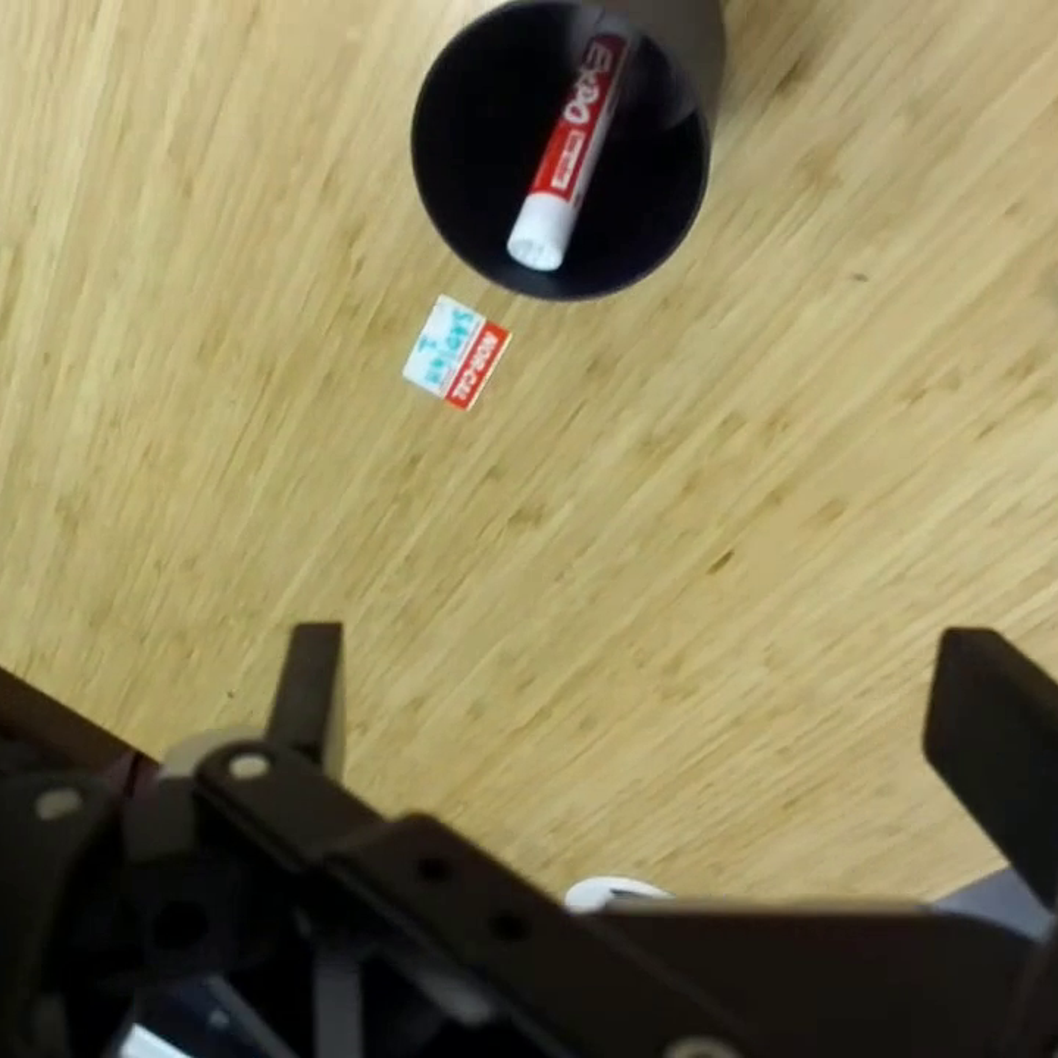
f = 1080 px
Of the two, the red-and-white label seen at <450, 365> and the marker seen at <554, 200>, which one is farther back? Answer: red-and-white label
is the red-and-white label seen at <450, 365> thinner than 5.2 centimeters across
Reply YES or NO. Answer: YES.
